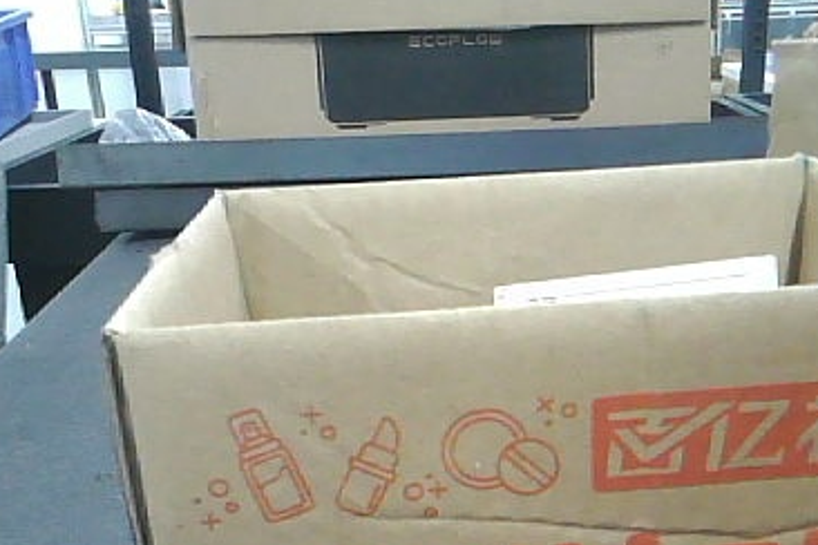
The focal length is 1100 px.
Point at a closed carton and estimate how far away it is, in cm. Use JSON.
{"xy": [439, 10], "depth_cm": 99.4}
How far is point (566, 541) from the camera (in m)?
0.264
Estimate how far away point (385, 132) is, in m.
1.026
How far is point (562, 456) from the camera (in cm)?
25.6
